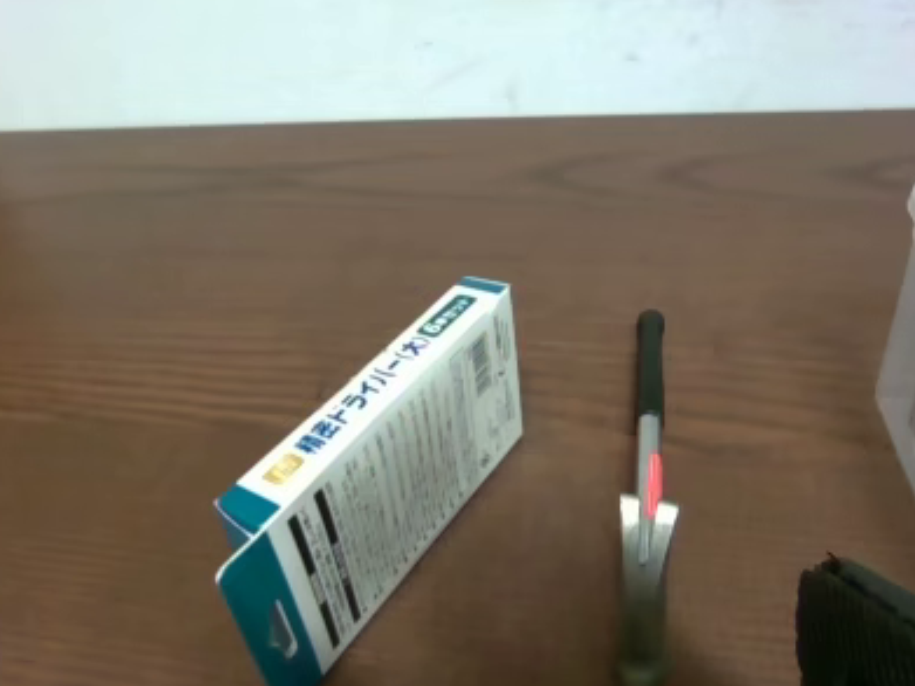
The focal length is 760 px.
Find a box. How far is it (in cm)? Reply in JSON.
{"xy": [338, 509], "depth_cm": 23.0}
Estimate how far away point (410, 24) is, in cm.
57.3
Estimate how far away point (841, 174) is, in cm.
48.7
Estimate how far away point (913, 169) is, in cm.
48.1
